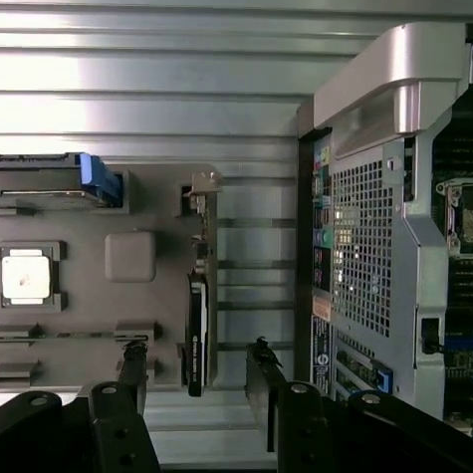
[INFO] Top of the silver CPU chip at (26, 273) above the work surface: 24 mm
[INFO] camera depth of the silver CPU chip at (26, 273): 347 mm
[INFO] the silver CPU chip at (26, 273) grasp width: 42 mm
